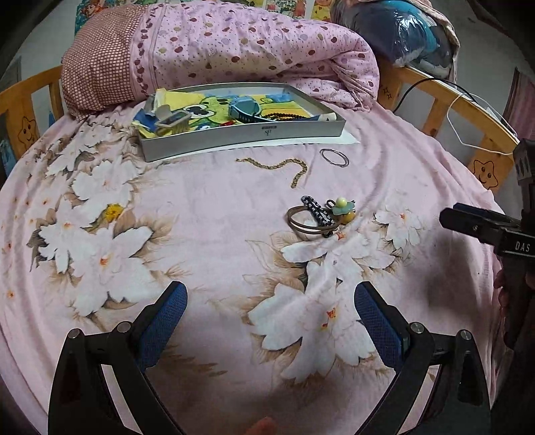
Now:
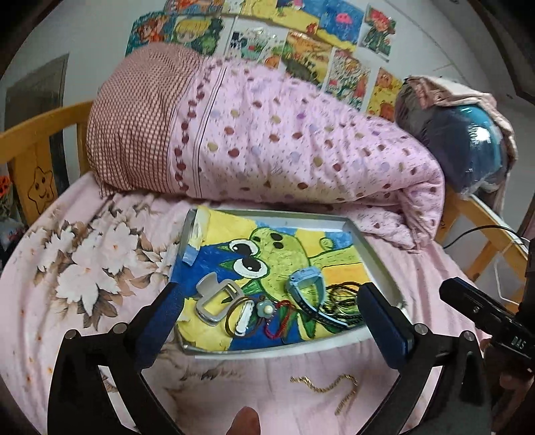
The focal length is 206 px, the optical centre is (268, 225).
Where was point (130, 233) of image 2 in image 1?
[105, 126]
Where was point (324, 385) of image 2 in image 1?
[271, 164]
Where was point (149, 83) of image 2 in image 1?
[108, 30]
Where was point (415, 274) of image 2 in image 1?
[362, 121]
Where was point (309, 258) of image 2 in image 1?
hidden
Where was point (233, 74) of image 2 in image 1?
[173, 8]
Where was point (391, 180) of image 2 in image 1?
[314, 47]
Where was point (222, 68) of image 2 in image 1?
[163, 7]
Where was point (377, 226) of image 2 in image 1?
[316, 90]
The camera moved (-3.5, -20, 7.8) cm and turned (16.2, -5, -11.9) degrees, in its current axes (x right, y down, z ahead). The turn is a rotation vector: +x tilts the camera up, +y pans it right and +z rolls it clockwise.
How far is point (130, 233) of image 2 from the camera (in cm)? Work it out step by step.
Match in image 1: (105, 126)
Lens distortion: too large to triangulate
Estimated depth ≈ 31.6 cm
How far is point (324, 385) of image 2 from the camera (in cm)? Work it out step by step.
Match in image 1: (271, 164)
Lens distortion: too large to triangulate
Estimated depth ≈ 19.2 cm
